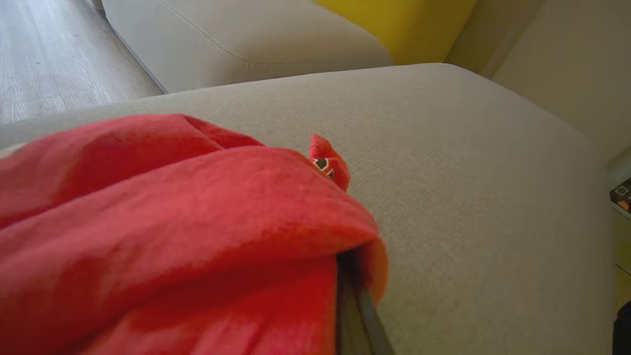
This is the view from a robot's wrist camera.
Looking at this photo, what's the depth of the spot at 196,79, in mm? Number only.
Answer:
565
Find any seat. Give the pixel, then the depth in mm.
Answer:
468,188, 240 millimetres
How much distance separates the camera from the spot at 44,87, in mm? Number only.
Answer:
808
